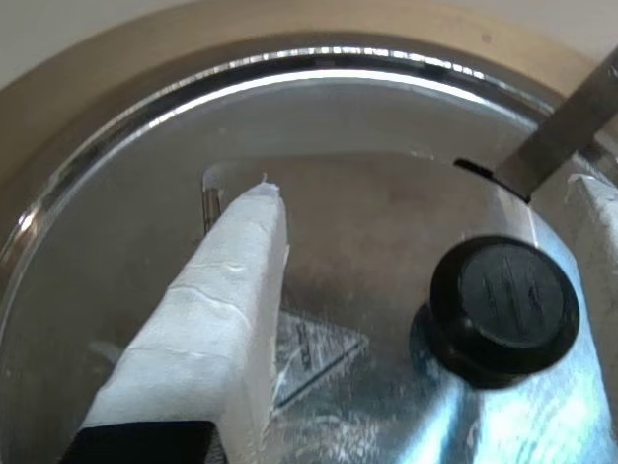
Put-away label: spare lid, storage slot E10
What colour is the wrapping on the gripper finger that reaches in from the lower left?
White
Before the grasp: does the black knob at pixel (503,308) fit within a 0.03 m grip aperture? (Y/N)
N
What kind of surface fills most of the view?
A shiny, round metallic surface
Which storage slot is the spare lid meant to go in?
E10
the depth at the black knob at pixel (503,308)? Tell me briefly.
0.177 m.
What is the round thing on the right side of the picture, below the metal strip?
A black knob
